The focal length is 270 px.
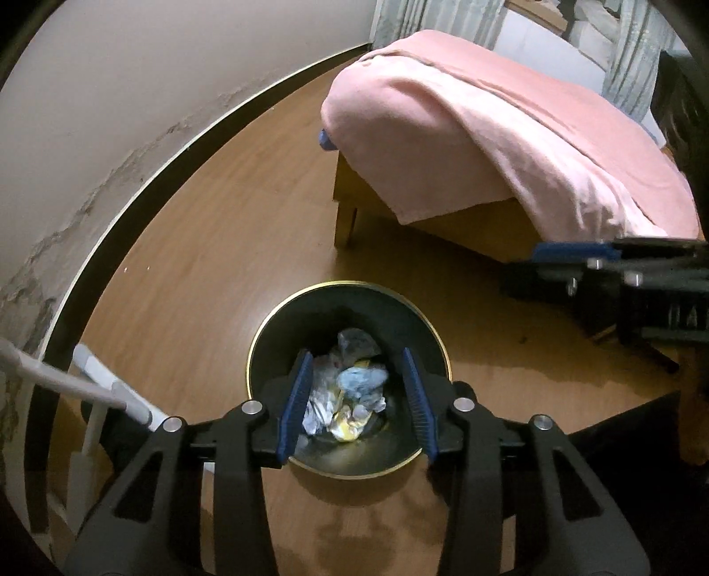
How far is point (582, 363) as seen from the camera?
0.654 meters

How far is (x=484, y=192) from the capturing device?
34.9cm

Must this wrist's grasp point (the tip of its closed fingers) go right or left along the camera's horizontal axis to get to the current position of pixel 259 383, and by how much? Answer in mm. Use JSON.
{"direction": "left", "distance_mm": 116}

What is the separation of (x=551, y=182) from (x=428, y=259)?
45.8 cm

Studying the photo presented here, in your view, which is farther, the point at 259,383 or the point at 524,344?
the point at 524,344

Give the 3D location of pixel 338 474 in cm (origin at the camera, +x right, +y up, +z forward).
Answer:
(-1.6, -19.8, 24.2)

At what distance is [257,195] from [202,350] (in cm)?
48.8

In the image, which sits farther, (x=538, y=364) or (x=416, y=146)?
(x=538, y=364)

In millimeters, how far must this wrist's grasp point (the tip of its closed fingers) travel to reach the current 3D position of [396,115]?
301

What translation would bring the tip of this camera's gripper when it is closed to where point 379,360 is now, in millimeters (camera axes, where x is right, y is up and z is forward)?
(48, -100, 364)

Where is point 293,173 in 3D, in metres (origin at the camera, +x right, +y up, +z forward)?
(-0.199, 0.373, 0.839)

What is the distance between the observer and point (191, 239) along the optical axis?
25.88 inches

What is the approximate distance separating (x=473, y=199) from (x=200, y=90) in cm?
89.1

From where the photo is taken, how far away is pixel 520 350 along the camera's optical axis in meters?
0.647

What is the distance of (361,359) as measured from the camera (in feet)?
1.574

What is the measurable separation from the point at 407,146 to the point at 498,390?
589 mm

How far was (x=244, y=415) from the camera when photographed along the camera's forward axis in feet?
0.263

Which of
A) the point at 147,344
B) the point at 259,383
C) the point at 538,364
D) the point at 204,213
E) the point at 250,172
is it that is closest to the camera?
the point at 259,383

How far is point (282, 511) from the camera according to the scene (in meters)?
0.392

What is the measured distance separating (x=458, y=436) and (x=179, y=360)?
0.611 m

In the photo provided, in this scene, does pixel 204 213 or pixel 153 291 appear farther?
pixel 204 213

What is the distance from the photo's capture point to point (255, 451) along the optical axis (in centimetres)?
6.9

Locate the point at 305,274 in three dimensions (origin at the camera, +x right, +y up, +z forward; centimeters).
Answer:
(-11.9, 3.2, 66.5)

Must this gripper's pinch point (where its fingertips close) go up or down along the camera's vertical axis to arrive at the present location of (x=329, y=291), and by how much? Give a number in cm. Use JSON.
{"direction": "up", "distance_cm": 2.9}

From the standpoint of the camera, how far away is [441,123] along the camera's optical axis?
0.289 m

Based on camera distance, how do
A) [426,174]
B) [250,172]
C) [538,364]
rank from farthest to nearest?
1. [250,172]
2. [538,364]
3. [426,174]

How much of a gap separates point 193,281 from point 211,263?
0.217 feet
